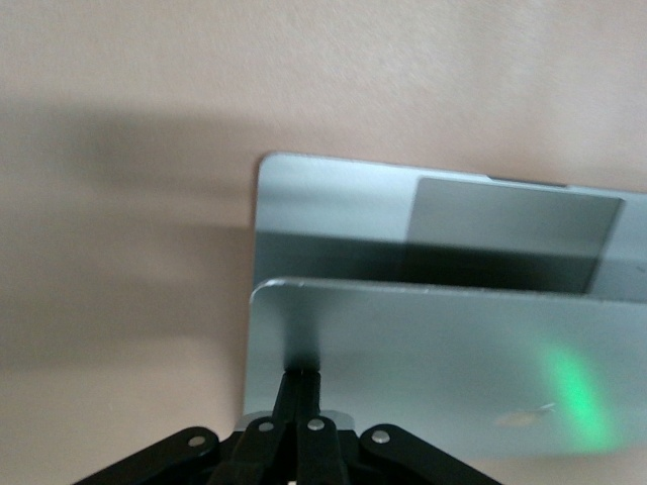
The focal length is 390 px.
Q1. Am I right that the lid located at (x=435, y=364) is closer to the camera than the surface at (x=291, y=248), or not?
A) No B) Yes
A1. B) Yes

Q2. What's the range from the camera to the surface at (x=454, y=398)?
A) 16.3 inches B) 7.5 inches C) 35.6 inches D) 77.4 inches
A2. B) 7.5 inches

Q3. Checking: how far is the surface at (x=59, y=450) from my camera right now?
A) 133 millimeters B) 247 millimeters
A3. B) 247 millimeters

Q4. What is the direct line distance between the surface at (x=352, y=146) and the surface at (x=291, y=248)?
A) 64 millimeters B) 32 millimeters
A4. A) 64 millimeters

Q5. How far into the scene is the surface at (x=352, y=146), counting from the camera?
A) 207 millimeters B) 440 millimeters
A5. A) 207 millimeters

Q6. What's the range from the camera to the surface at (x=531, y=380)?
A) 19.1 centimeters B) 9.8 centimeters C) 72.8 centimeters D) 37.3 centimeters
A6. A) 19.1 centimeters

